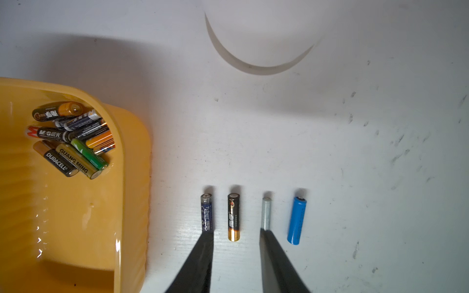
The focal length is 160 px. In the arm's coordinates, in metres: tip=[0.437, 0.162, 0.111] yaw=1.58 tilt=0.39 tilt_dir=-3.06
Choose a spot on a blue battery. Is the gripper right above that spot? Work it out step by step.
Blue battery: pixel (298, 209)
Where the gripper would land: (237, 184)
Gap right in the picture ≈ 0.069 m
Gap up in the picture ≈ -0.022 m
Picture right, in the arm's axes = (cos(yaw), sin(yaw)) = (cos(1.58), sin(1.58)) = (-0.009, 1.000)
Picture up, in the arm's axes = (-sin(yaw), cos(yaw)) = (-1.000, -0.009)
Move = gap right × picture right + gap up × picture up = 0.069 × (-0.009, 1.000) + (-0.022) × (-1.000, -0.009) = (0.021, 0.069) m
Target = tip + move = (0.437, 0.162) + (0.021, 0.069) = (0.458, 0.231) m
Distance to move = √(0.021² + 0.069²) = 0.072 m
Lined up (within 0.02 m)? 0.072 ≥ 0.02, so no
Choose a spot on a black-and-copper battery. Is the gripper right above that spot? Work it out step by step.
Black-and-copper battery: pixel (233, 196)
Where the gripper would land: (237, 184)
Gap right in the picture ≈ -0.004 m
Gap up in the picture ≈ -0.010 m
Picture right, in the arm's axes = (cos(yaw), sin(yaw)) = (cos(1.58), sin(1.58)) = (-0.009, 1.000)
Picture up, in the arm's axes = (-sin(yaw), cos(yaw)) = (-1.000, -0.009)
Move = gap right × picture right + gap up × picture up = -0.004 × (-0.009, 1.000) + (-0.010) × (-1.000, -0.009) = (0.010, -0.004) m
Target = tip + move = (0.437, 0.162) + (0.010, -0.004) = (0.447, 0.158) m
Distance to move = √(0.010² + (-0.004)²) = 0.011 m
Lined up (within 0.02 m)? 0.011 < 0.02, so yes
